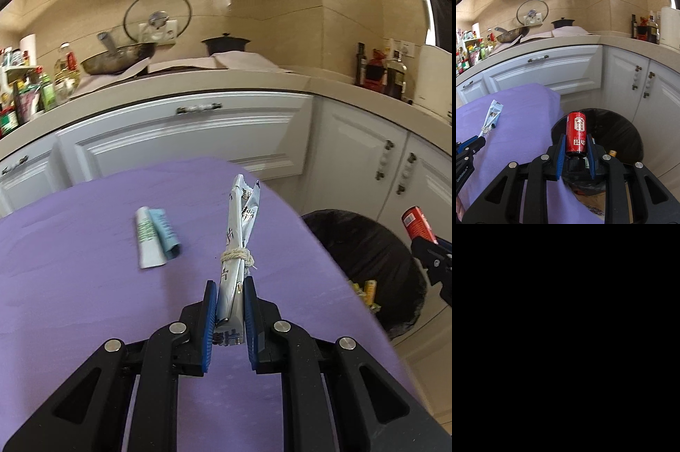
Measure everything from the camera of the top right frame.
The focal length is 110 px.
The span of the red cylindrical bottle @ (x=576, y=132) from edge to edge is two centimetres.
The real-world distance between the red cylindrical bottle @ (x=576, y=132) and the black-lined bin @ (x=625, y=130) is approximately twenty-six centimetres.
